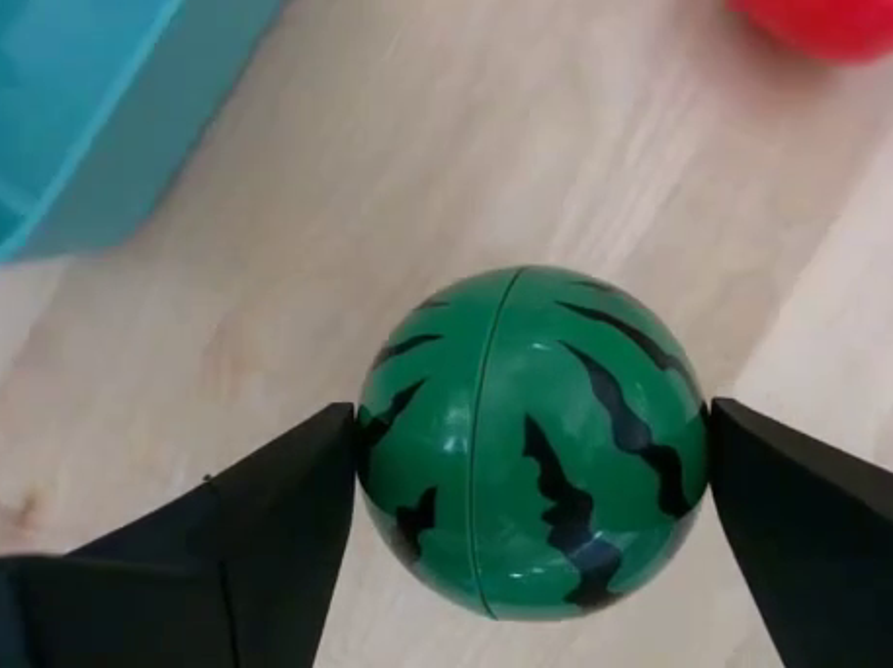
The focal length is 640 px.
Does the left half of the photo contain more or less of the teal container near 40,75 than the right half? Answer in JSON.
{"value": "more"}
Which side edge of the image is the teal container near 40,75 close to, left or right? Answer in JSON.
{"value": "left"}
